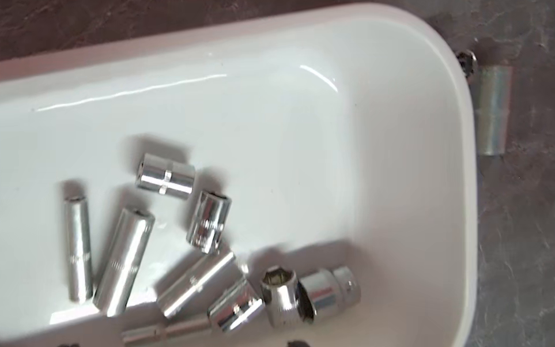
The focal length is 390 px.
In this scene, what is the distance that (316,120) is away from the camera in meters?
0.217

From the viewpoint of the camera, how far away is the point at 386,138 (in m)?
0.211

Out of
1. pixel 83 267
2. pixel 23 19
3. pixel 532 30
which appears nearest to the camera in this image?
pixel 23 19

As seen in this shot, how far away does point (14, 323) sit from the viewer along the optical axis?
17.0 cm

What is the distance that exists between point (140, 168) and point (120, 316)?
76 millimetres

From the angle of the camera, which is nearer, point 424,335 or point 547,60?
point 424,335

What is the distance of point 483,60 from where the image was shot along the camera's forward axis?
255 millimetres

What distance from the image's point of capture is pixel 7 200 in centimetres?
15.8

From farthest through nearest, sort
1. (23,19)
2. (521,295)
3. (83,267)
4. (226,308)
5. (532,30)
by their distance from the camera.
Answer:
(521,295)
(532,30)
(226,308)
(83,267)
(23,19)

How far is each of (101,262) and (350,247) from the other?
138mm

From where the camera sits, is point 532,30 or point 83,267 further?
point 532,30

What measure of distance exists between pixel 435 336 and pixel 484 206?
10.4 cm

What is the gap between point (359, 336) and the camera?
0.219 meters

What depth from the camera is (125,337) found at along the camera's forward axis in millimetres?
193

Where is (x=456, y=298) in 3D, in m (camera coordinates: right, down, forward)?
(0.074, 0.050, 0.199)

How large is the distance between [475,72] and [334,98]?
0.087 metres

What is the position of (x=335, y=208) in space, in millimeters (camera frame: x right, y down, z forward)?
(29, 18, 233)

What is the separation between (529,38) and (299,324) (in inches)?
8.07

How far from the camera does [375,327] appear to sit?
22.1cm

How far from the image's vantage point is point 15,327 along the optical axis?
17.0 cm

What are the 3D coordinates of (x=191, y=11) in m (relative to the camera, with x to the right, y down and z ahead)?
(-0.042, -0.073, 0.179)

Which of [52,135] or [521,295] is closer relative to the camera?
[52,135]

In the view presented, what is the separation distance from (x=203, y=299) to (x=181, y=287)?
0.055 feet
